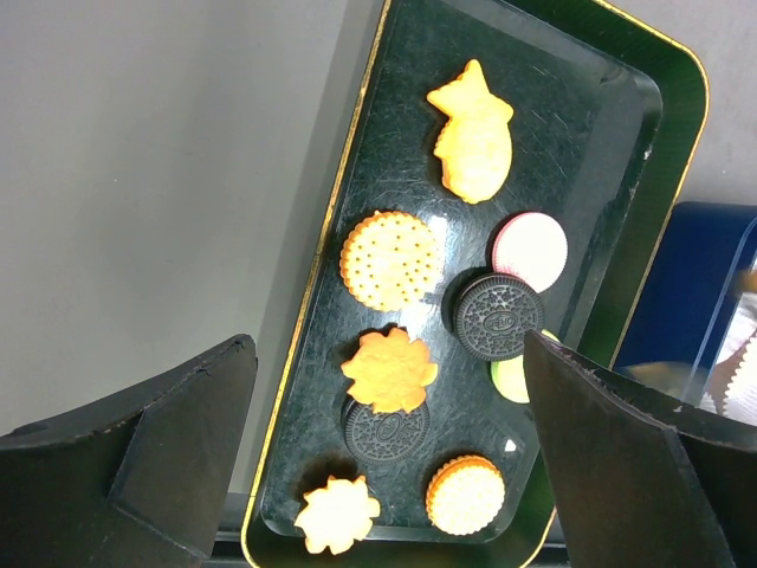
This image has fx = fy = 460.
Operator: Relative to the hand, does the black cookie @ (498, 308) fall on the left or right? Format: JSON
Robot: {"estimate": "right"}
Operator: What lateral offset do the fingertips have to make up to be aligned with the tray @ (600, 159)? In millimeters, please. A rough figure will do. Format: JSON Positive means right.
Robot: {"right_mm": 117}
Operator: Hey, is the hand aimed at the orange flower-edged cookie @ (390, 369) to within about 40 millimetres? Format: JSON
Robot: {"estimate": false}
